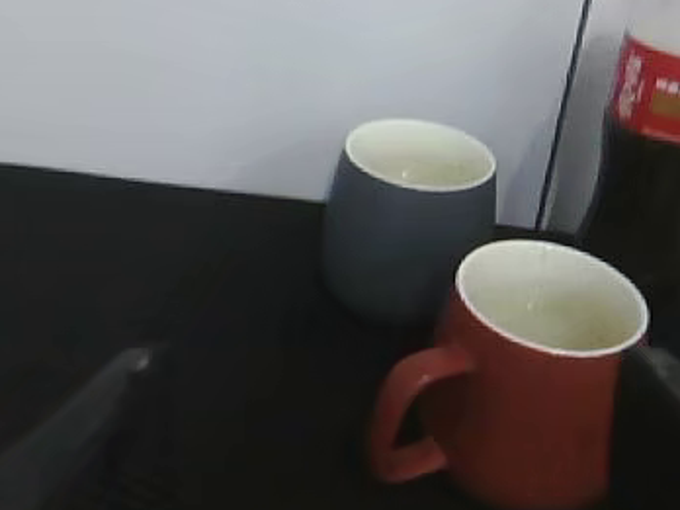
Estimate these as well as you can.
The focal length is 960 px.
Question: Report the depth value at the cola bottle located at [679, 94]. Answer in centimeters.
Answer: It's 46.6 cm away.

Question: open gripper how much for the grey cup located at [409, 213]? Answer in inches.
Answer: Best guess: 3.3 in.

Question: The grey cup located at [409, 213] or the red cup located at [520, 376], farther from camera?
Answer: It's the grey cup.

